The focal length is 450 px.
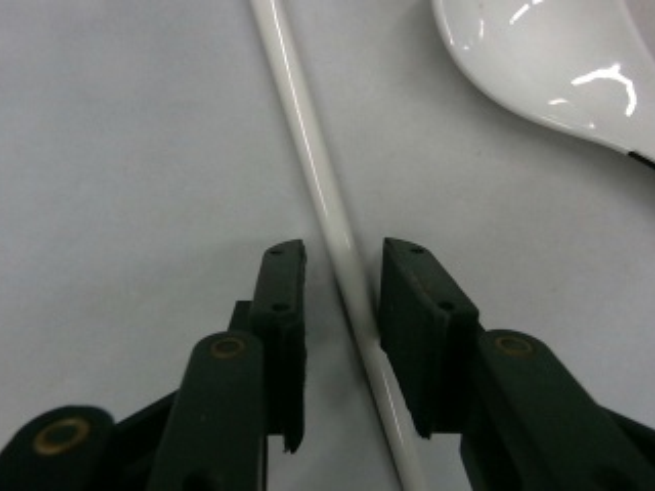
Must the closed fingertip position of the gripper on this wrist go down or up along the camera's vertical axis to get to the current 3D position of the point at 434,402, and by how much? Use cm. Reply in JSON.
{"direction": "down", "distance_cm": 1.8}

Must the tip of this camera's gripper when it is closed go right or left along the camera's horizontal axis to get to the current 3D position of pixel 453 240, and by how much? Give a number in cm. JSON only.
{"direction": "right", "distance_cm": 2.8}

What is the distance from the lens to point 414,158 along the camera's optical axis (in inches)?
4.41

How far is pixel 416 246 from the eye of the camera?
0.302ft

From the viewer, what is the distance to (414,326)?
0.252 ft

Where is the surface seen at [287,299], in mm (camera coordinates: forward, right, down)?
(73, -7, 9)

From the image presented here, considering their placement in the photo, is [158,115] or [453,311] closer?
[453,311]

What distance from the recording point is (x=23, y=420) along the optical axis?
0.103 metres

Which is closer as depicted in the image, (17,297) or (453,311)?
(453,311)

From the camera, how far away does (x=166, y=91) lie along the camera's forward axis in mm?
104

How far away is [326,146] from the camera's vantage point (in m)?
0.109

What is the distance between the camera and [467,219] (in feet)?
0.375

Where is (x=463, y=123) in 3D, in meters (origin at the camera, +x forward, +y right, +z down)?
(0.113, 0.034, -0.031)

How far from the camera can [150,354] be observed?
0.106 metres

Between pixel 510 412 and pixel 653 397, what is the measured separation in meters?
0.093

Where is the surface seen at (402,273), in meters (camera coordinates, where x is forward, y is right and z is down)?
(0.083, 0.014, 0.005)

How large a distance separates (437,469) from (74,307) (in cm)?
10.0

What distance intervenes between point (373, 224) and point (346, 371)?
3.8cm

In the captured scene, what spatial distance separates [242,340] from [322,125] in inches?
2.42

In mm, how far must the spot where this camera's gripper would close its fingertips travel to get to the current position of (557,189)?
59

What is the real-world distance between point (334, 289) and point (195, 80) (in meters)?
0.061

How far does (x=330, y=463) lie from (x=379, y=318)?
3.9cm

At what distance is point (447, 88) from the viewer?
0.112 metres

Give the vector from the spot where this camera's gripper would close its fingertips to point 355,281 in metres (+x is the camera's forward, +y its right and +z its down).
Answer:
(-0.003, 0.003, 0.001)
